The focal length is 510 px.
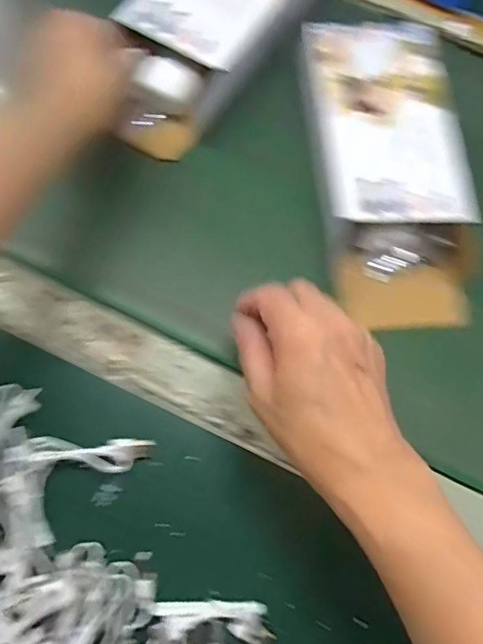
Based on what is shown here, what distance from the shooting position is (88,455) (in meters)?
0.32

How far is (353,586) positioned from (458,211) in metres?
0.27

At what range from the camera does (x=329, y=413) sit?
245 mm

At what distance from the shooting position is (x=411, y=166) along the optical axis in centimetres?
38.3

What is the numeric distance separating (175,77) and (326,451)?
0.33 m

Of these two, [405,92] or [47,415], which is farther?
[405,92]

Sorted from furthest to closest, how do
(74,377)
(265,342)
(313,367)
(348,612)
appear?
(74,377) → (348,612) → (265,342) → (313,367)

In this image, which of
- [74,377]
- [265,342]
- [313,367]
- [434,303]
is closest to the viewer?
[313,367]

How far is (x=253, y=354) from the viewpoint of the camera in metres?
0.28

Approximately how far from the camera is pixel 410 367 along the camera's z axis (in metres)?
0.68

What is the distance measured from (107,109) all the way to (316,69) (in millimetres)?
176

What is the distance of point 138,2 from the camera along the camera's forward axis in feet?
1.33

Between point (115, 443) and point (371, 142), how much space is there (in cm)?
28.9

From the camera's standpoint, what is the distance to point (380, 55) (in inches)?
16.16

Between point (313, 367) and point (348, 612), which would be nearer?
point (313, 367)

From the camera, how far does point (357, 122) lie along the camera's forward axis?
1.283ft

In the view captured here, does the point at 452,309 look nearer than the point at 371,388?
No

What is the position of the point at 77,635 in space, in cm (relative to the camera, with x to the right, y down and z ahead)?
(-9.1, 17.3, 28.8)

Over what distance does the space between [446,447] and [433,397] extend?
6.3 centimetres

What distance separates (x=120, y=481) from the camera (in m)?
0.33

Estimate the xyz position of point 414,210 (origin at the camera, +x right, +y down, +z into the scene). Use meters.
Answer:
(0.126, -0.082, 0.367)

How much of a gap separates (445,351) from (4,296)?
529mm

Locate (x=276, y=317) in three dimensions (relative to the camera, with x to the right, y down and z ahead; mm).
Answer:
(19, -3, 273)
